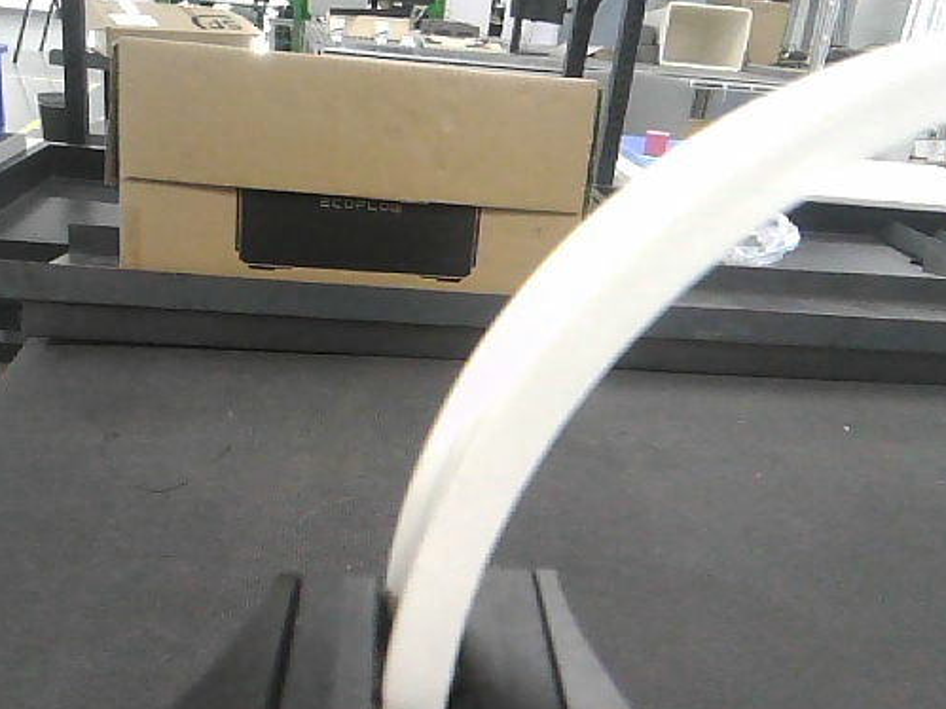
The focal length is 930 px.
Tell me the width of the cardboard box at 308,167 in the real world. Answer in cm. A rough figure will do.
About 21 cm.
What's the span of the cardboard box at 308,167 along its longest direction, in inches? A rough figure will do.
About 18 in.
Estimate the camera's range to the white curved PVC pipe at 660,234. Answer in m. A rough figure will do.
About 0.09 m.
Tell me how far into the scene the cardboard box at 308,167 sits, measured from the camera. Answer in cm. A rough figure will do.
About 89 cm.
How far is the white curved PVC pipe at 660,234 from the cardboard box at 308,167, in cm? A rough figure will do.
About 83 cm.
